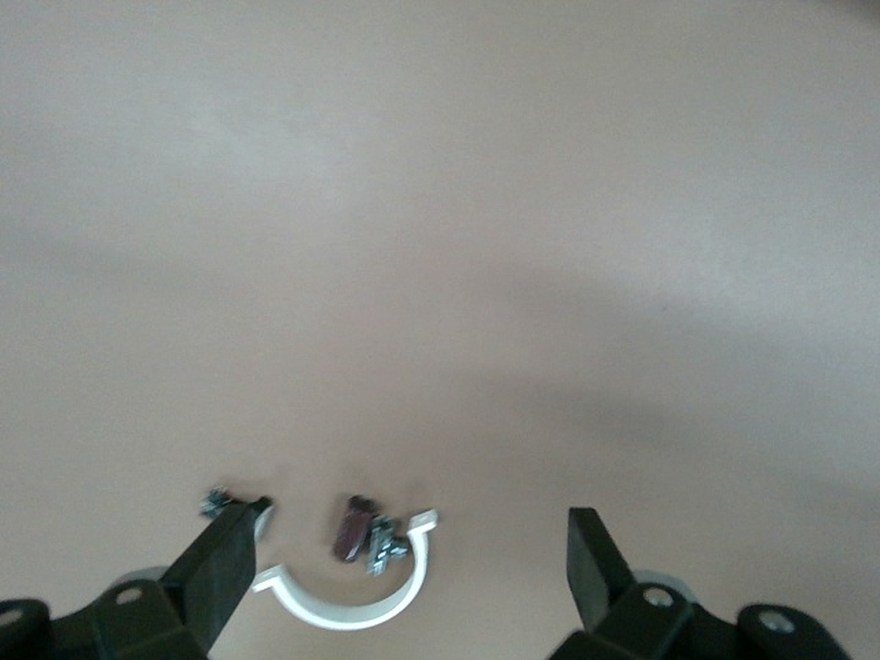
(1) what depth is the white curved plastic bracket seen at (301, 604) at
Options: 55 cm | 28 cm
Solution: 55 cm
